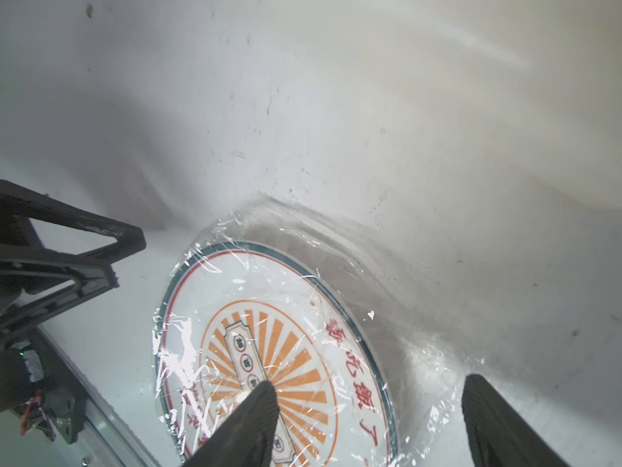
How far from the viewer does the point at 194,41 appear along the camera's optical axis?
180mm

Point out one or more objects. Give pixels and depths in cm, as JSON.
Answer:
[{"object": "plastic wrap", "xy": [426, 351], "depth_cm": 12.0}]

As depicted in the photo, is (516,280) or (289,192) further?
(289,192)

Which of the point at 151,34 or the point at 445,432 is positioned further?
the point at 151,34

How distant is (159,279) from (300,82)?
17.5 centimetres

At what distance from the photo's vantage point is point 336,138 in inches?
5.33

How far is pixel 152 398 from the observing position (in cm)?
24.0

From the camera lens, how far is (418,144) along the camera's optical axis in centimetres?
11.6

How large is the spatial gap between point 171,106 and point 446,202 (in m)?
0.19

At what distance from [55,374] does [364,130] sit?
39.9cm

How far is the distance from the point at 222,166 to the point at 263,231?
0.05 meters

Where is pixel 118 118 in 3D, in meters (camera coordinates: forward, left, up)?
(0.228, 0.152, 0.086)

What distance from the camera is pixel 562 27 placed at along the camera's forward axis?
0.286 feet

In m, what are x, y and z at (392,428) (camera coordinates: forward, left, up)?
(0.123, -0.040, -0.089)

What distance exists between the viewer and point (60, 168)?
0.29 m

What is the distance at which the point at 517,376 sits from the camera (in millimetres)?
102

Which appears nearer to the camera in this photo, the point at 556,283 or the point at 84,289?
the point at 556,283

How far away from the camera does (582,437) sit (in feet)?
0.30
